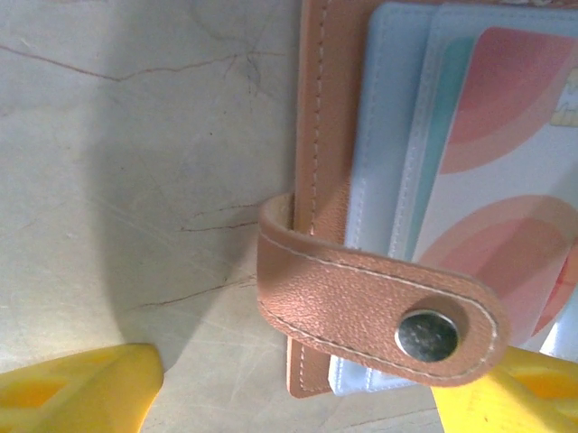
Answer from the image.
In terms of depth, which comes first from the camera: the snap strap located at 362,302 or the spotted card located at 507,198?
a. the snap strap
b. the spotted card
a. the snap strap
